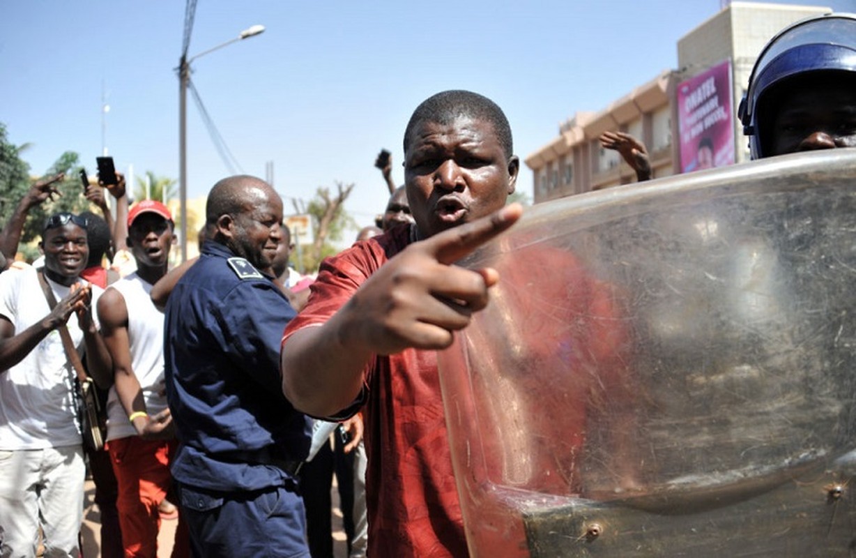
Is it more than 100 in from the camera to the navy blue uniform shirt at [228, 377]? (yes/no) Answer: yes
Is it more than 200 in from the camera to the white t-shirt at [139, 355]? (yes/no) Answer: no
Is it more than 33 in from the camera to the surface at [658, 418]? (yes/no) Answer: yes
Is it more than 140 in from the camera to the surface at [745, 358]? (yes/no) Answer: no
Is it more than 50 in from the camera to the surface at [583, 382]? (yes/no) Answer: yes
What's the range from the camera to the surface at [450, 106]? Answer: roughly 2.488 m
